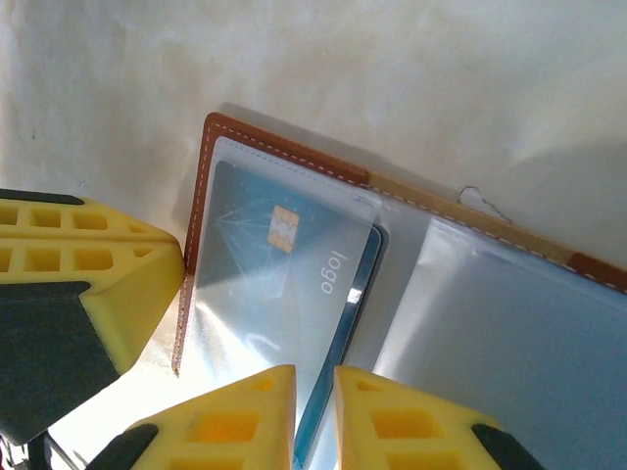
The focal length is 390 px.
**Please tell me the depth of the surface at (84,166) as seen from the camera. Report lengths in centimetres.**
18.1

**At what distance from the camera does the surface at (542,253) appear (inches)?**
2.9

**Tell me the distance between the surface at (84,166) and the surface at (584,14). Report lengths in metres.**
0.193

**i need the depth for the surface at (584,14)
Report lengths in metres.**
0.067

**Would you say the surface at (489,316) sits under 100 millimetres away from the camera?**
Yes.

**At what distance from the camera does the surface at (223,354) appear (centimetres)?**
13.3

